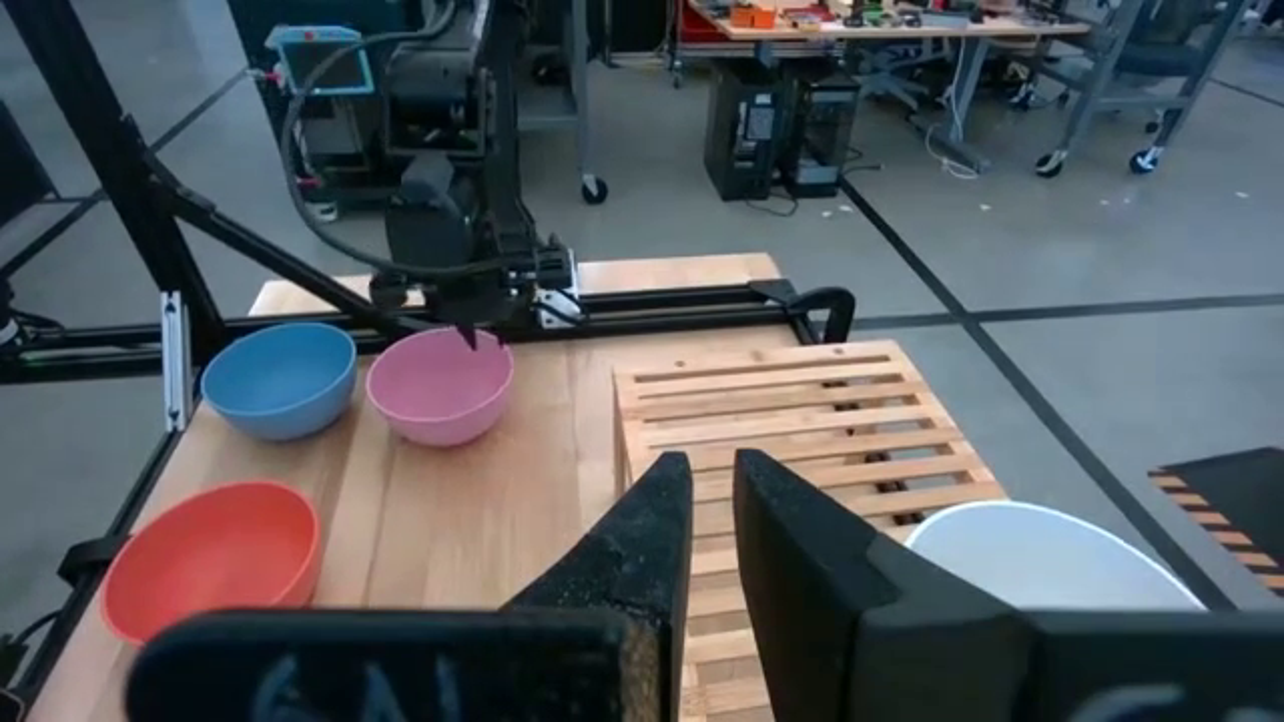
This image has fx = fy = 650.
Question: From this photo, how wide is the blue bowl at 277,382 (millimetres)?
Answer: Somewhere near 154 mm.

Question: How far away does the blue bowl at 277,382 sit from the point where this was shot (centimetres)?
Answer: That's 73.2 cm.

